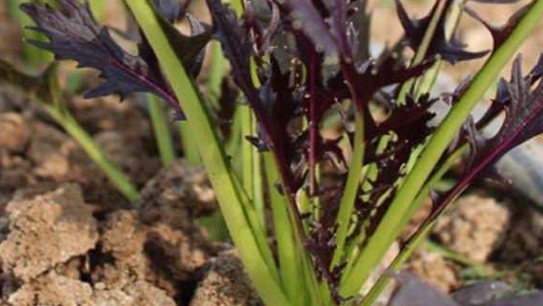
the small rock in soil at (46, 232) camera distance (centimeters):
41
nearest pick (the surface at (14, 173), the light green petiole at (196, 125)):
light green petiole at (196, 125)
the surface at (65, 246) depth estimate (centimeters):
40
the surface at (45, 18) z-depth (centimeters):
37
the surface at (7, 124) z-depth (centimeters):
48
the light green petiole at (196, 125) → the small rock in soil at (46, 232) length (centimeters):
6
